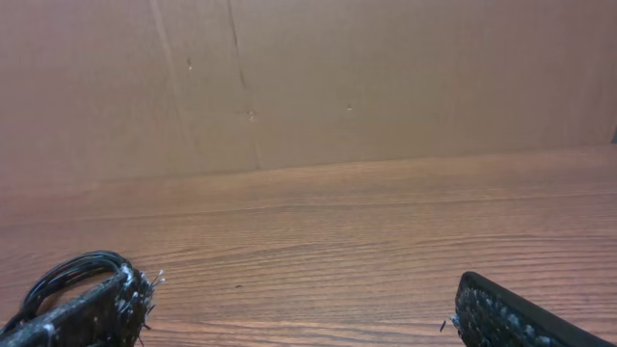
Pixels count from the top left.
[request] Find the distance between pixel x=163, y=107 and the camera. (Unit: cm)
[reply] roughly 62.5cm
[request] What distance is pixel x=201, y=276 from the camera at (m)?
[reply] roughly 0.382m
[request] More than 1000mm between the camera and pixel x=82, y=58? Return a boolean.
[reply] false
